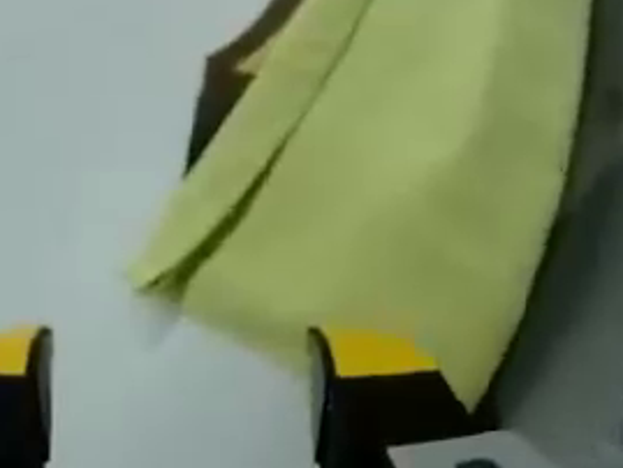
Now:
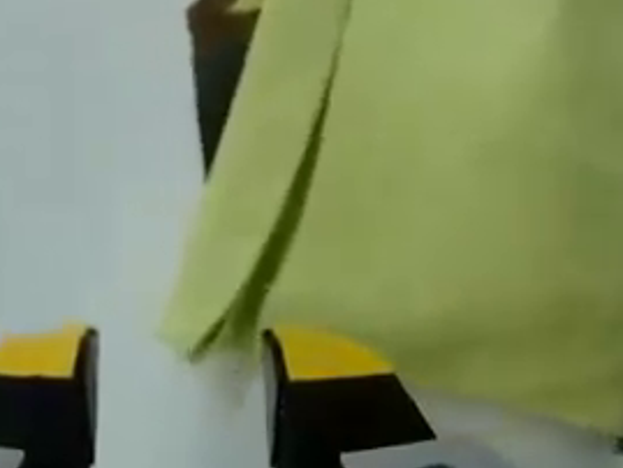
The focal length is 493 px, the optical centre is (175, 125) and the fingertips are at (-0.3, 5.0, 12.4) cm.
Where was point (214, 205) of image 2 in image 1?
[184, 197]
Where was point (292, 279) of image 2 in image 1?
[220, 261]
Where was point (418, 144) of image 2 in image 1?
[331, 201]
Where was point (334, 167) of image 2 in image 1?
[271, 198]
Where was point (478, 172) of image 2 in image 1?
[370, 236]
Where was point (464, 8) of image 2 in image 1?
[401, 117]
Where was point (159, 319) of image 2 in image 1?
[129, 262]
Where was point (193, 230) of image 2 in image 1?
[166, 208]
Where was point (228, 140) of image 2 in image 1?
[204, 160]
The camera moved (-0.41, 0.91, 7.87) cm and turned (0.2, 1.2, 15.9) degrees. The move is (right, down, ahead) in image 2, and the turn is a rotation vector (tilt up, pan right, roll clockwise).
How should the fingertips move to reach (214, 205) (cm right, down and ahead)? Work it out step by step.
Same point in image 1: (184, 197)
Lens distortion: small
Corrected for the turn = (184, 197) rotated by (-0.2, -1.2, -15.9) degrees = (193, 195)
Parallax in x = 193 - 214 = -21 px
Pixels from centre = 193 - 175 = 18 px
Depth = (focal length · move right - pixels from centre · move ahead) / parallax = (493 · (-0.41) - 18 · 7.87) / (-21) = (-202.13 - 141.66) / (-21) = -343.79 / (-21) = 16.4 cm
Right of the camera = (x - centre x) · depth / focal length = (214 - 175) · 16.4 / 493 = 1.3 cm
Down from the camera = (y - centre y) · depth / focal length = (205 - 125) · 16.4 / 493 = 2.7 cm
From the fingertips = (right, down, depth) - fingertips = (1.3, 2.7, 16.4) - (-0.3, 5.0, 12.4) = (1.6, -2.3, 4.0) cm
Would closing now pinch that exact spot? no
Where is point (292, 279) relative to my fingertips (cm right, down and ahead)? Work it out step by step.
Same point in image 1: (220, 261)
Lens distortion: too large to triangulate
Depth ≈ 15.2 cm
Right of the camera ≈ 3.8 cm
Down from the camera ≈ 5.0 cm
From the fingertips = (right, down, depth) - fingertips = (3.8, 5.0, 15.2) - (-0.3, 5.0, 12.4) = (4.1, 0.0, 2.8) cm
Would closing now pinch that exact spot? no
